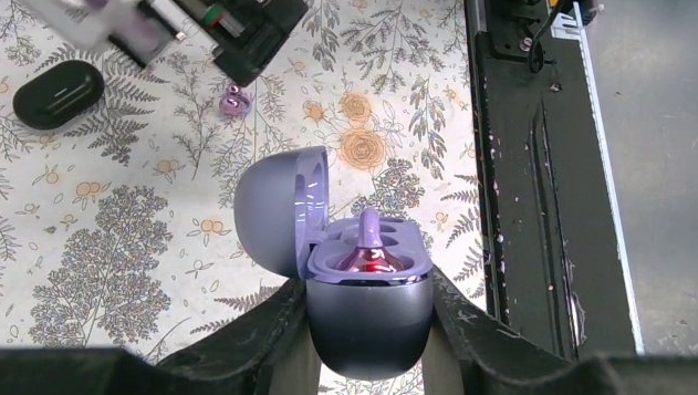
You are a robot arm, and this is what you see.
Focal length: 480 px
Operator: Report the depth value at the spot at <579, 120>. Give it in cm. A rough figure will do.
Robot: Around 47 cm.
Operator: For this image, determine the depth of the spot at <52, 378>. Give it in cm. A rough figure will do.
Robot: Looks like 3 cm.
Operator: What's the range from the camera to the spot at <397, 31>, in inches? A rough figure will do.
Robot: The spot at <397, 31> sits about 19 in away.
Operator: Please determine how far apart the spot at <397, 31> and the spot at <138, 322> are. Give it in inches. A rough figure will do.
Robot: Looks like 14 in.
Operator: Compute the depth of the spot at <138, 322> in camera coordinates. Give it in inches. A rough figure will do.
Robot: I'd estimate 14 in.
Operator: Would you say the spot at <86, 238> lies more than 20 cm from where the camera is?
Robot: yes
